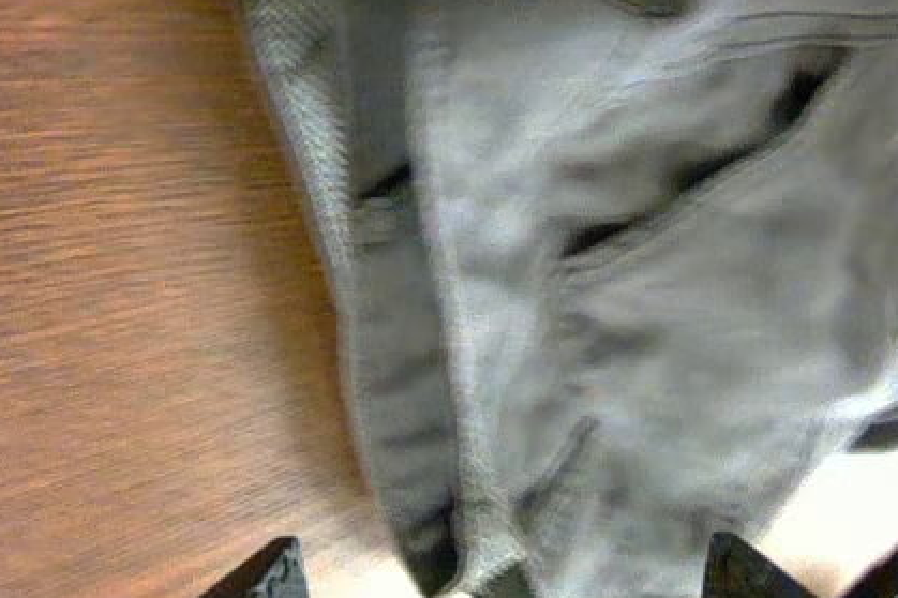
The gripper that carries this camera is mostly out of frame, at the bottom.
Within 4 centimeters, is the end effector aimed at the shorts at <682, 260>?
no
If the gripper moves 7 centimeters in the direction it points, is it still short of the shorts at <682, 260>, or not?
yes
